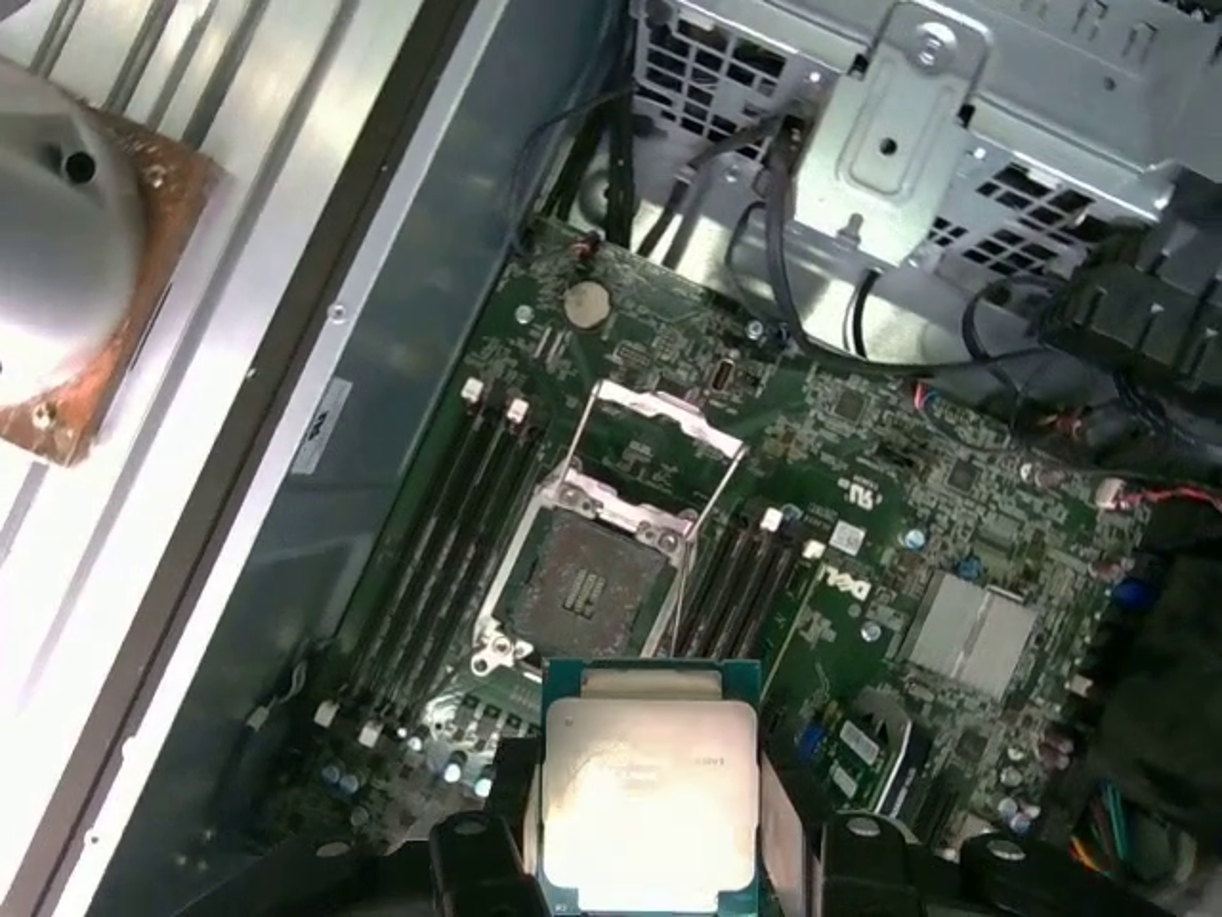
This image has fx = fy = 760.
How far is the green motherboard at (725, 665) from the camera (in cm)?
33.0
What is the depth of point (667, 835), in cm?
14.9
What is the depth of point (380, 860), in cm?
10.7
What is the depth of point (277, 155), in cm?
35.4
